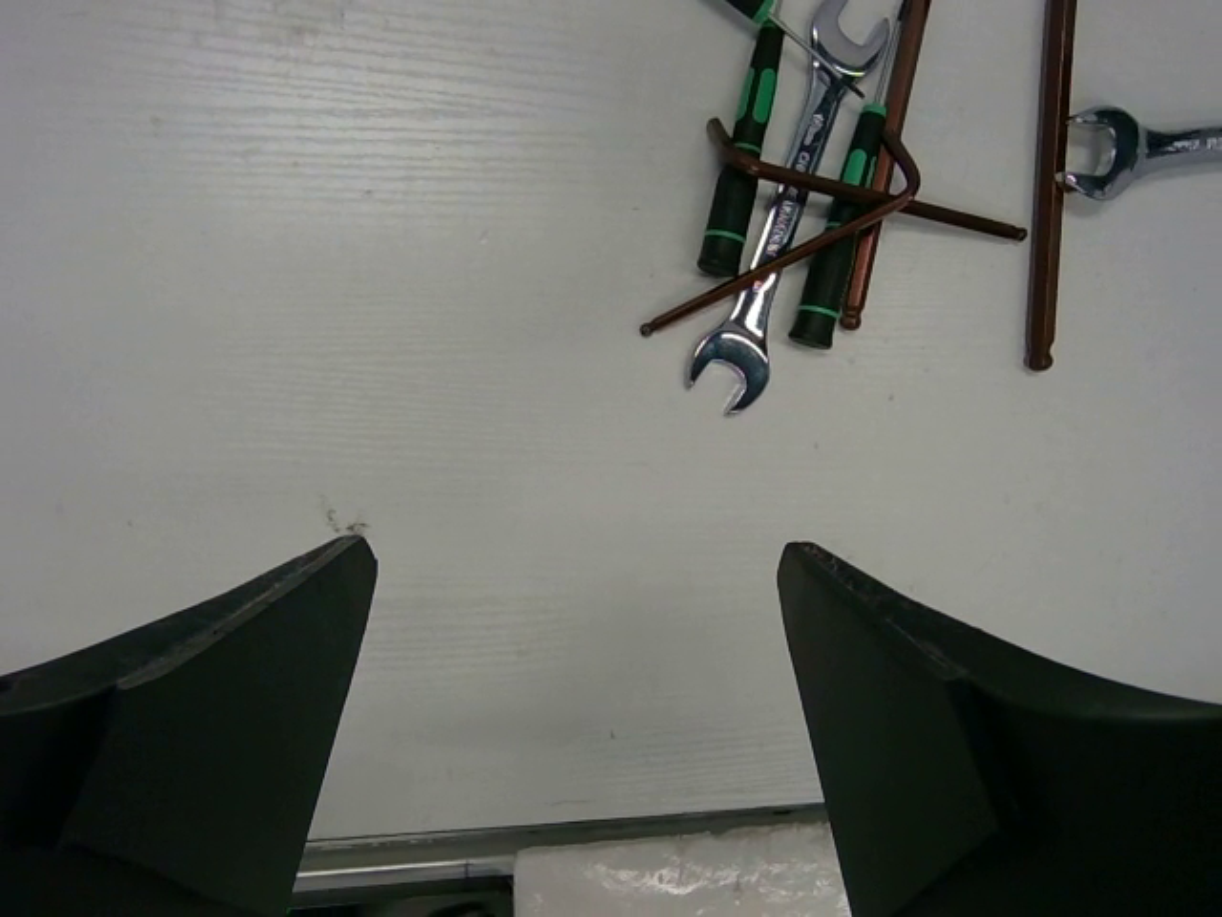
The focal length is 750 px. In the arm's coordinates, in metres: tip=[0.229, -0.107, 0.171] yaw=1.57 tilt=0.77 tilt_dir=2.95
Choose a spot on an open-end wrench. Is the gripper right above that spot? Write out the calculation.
Open-end wrench: at (753, 310)
Where the gripper would land: (519, 461)
Offset right in the picture ≈ 0.094 m
Offset up in the picture ≈ 0.061 m
Picture right, in the arm's axes = (cos(yaw), sin(yaw)) = (cos(1.57), sin(1.57)) = (0.001, 1.000)
Picture up, in the arm's axes = (-sin(yaw), cos(yaw)) = (-1.000, 0.001)
Move = offset right · picture right + offset up · picture up = 0.094 · (0.001, 1.000) + 0.061 · (-1.000, 0.001) = (-0.061, 0.094) m
New position = tip + move = (0.229, -0.107) + (-0.061, 0.094) = (0.168, -0.013) m
Length of the move = √((-0.061)² + 0.094²) = 0.112 m
Lined up (within 0.02 m)? 0.112 ≥ 0.02, so no
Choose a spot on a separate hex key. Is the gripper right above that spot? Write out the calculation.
Separate hex key: at (1049, 172)
Where the gripper would land: (519, 461)
Offset right in the picture ≈ 0.222 m
Offset up in the picture ≈ 0.121 m
Picture right, in the arm's axes = (cos(yaw), sin(yaw)) = (cos(1.57), sin(1.57)) = (0.001, 1.000)
Picture up, in the arm's axes = (-sin(yaw), cos(yaw)) = (-1.000, 0.001)
Move = offset right · picture right + offset up · picture up = 0.222 · (0.001, 1.000) + 0.121 · (-1.000, 0.001) = (-0.121, 0.222) m
New position = tip + move = (0.229, -0.107) + (-0.121, 0.222) = (0.108, 0.115) m
Length of the move = √((-0.121)² + 0.222²) = 0.253 m
Lined up (within 0.02 m)? 0.253 ≥ 0.02, so no
